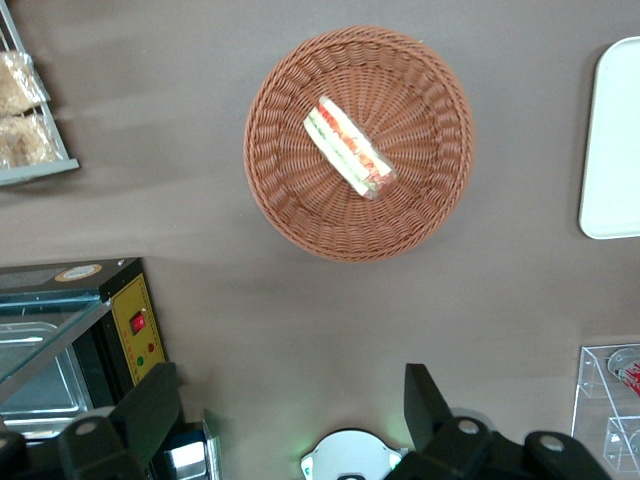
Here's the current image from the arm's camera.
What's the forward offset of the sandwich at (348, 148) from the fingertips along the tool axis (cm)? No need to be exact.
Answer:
About 32 cm along the axis.
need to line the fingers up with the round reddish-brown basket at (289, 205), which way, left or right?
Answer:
Confirmed: left.
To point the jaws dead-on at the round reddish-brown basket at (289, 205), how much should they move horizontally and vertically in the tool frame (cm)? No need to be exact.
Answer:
It's 3 cm to the left and 4 cm up.
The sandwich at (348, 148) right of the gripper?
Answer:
Yep
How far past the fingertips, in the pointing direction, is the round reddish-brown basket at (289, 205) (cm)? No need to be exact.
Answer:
Roughly 41 cm.
